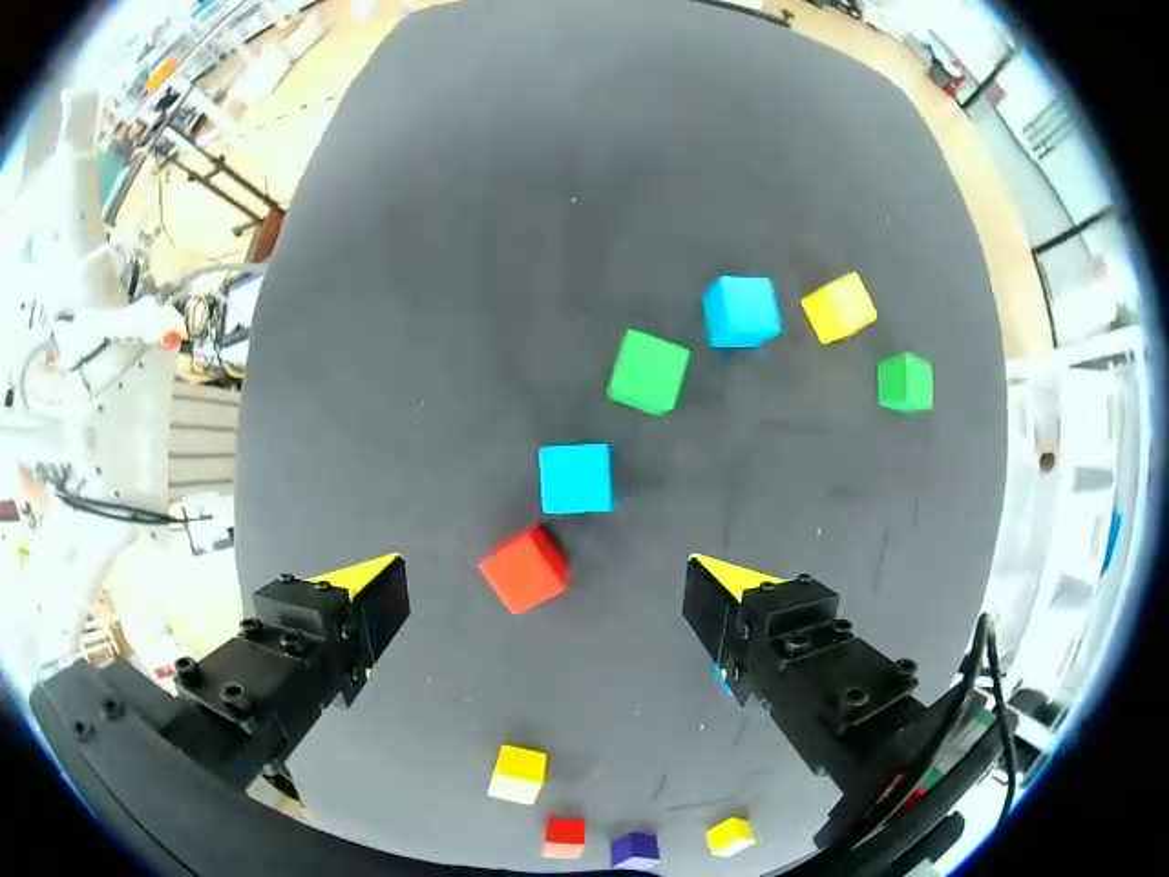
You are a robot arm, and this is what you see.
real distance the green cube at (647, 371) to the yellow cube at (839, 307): 4.8 in
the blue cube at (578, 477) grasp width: 1.2 in
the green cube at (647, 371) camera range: 6.5 in
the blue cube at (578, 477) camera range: 6.5 in
